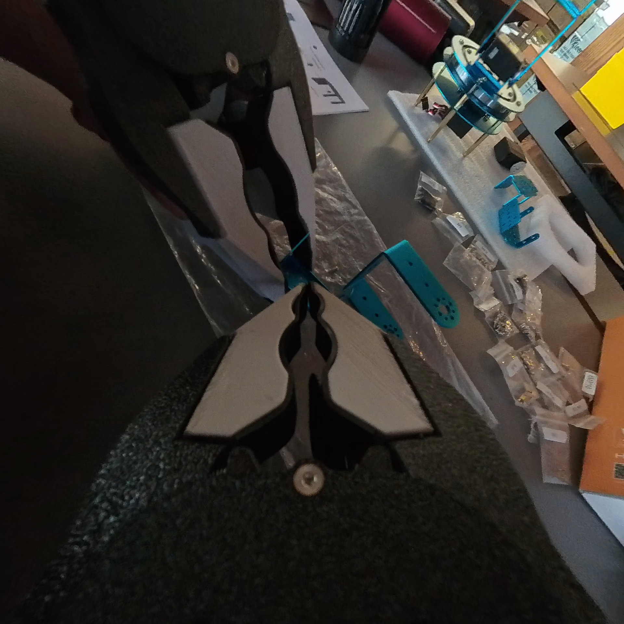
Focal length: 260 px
[INFO] more remote of pixel (238, 4) and pixel (125, 377): Pixel (125, 377)
[INFO] pixel (410, 18) distance from lens: 395 mm
[INFO] pixel (96, 346) vs pixel (463, 104) nearer camera: Pixel (96, 346)
[INFO] distance between pixel (238, 4) and pixel (463, 104): 331 mm
[INFO] camera range to pixel (577, 62): 1644 mm
[INFO] distance pixel (410, 18) to pixel (577, 62): 2265 mm
